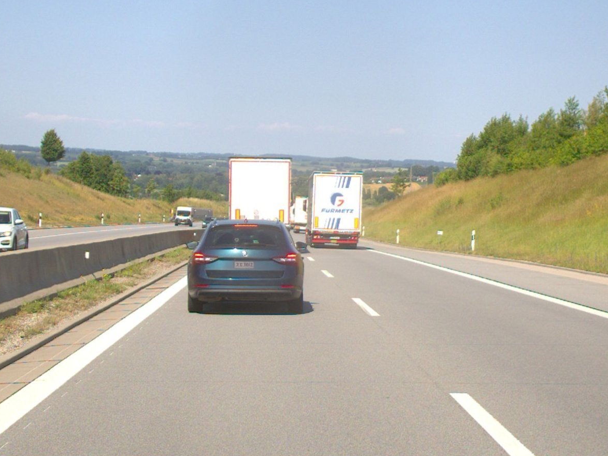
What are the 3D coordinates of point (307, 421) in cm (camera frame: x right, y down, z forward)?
(3, 142, 1305)

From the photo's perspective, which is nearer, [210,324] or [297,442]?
[297,442]

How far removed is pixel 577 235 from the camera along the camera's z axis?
2816 inches

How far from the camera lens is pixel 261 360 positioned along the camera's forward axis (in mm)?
18316

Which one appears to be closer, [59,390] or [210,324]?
[59,390]

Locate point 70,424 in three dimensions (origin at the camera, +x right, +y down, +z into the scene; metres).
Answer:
(-1.68, 1.41, 12.71)

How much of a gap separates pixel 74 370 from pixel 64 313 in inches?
336

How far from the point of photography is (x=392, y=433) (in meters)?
12.4

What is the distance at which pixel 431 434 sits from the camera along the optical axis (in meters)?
12.4

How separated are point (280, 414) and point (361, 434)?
1295 mm

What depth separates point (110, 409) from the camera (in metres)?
13.7

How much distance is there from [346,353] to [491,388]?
3637 millimetres

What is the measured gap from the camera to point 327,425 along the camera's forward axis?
508 inches

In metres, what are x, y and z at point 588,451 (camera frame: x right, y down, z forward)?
(1.84, 1.43, 11.42)

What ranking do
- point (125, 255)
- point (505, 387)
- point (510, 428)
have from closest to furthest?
point (510, 428), point (505, 387), point (125, 255)

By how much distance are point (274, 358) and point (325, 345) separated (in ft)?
6.06

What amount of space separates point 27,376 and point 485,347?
607 cm

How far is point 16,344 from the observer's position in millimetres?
20072

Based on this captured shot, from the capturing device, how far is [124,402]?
14.2 metres

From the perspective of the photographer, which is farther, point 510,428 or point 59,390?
point 59,390

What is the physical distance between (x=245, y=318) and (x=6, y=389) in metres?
10.3

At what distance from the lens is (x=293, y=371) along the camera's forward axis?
56.8 ft

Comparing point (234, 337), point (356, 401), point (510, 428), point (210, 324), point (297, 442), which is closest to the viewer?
point (297, 442)
